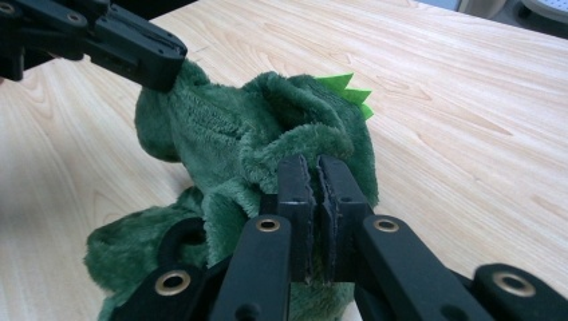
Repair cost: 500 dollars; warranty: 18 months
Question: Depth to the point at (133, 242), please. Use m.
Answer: 0.176

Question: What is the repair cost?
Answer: 500 dollars

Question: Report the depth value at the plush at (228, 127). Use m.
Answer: 0.130

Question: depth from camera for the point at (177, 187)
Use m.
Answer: 0.236

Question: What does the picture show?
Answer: Black robot grippers are at a fuzzy green plush item on a table with a light wood-grain surface.

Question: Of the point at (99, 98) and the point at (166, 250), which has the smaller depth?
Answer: point at (166, 250)

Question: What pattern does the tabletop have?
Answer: Light wood grain

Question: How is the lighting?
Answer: Bright and fairly even

